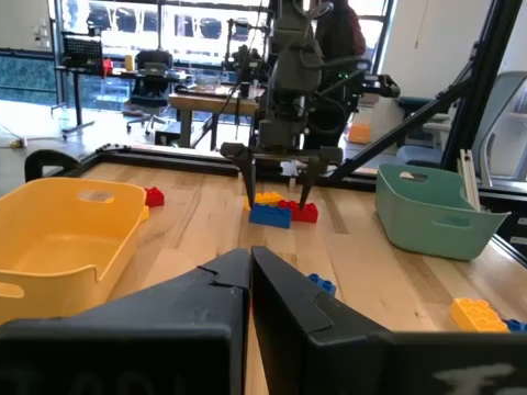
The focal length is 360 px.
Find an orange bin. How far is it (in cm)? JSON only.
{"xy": [27, 261], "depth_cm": 40.3}
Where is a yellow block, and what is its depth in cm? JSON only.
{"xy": [477, 318], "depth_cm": 34.6}
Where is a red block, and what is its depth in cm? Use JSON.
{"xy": [307, 214], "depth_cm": 57.1}
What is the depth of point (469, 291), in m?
0.42
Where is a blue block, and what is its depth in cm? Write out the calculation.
Location: (271, 215)
Opposite edges: (251, 212), (290, 219)
Apparent span = sqrt((290 - 251)^2 + (219 - 212)^2) = 40 px
True span: about 6.1 cm
Depth = focal length * true span / apparent span = 360 * 6.1 / 40 = 54.9 cm
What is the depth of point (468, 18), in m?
3.87
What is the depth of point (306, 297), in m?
0.07
